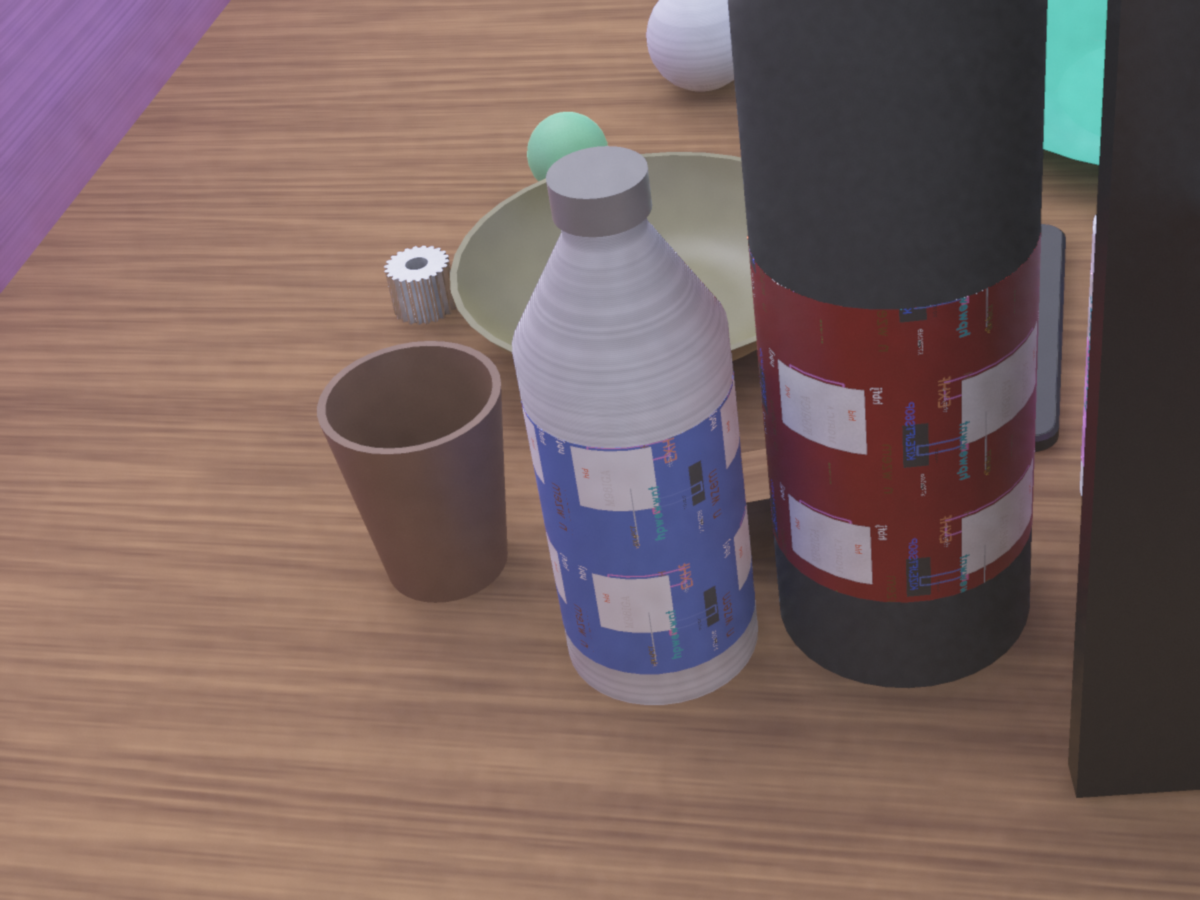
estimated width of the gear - 0.03m.
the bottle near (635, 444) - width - 0.07m.
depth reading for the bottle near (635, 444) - 0.56m.
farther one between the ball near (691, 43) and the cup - The ball.
